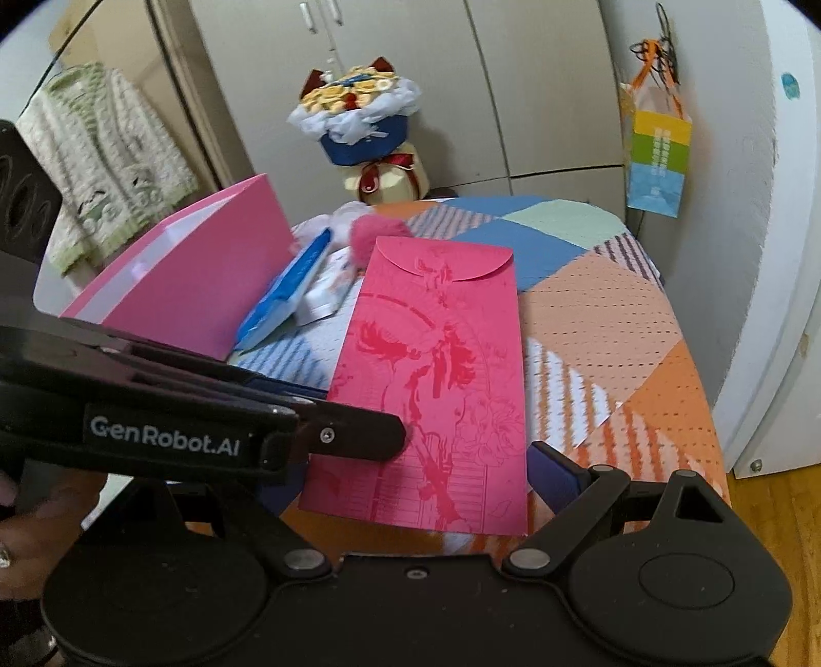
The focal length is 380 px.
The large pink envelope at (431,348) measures 0.08 m across.
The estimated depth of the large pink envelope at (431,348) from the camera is 0.17 m.
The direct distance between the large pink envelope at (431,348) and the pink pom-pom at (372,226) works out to 0.20 m.
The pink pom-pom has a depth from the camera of 0.33 m.
